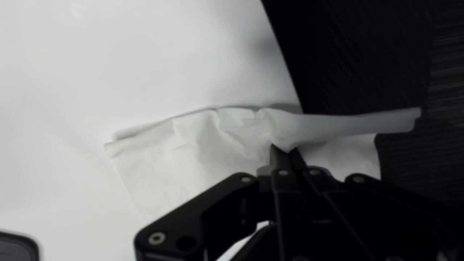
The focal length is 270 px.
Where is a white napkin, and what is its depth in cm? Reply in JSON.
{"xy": [174, 156], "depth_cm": 17.8}
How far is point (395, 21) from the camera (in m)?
0.85
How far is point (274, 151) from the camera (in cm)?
15.6
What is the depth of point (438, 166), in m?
1.05
